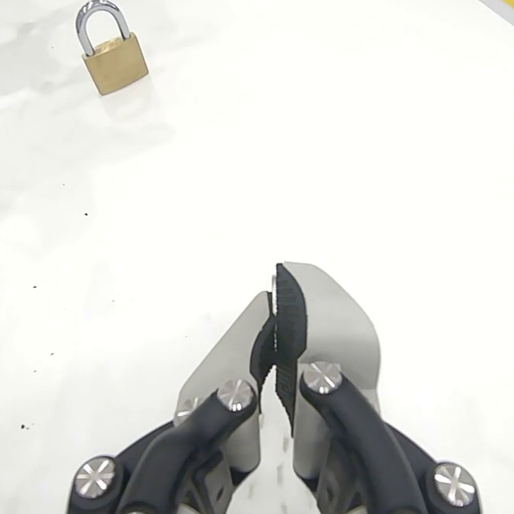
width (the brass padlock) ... 1.6 inches
